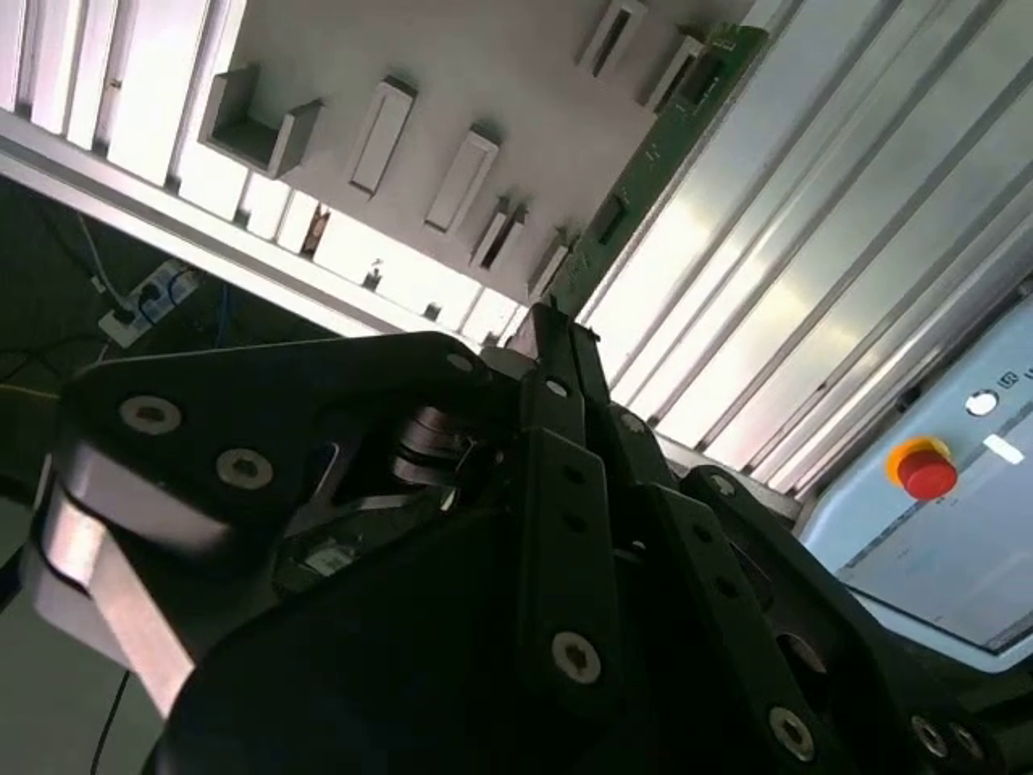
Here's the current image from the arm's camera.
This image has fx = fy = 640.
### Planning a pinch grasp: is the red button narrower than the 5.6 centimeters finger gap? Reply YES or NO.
YES

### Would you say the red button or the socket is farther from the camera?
the socket

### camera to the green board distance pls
about 17.1 centimeters

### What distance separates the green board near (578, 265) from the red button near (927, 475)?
about 31.0 centimeters

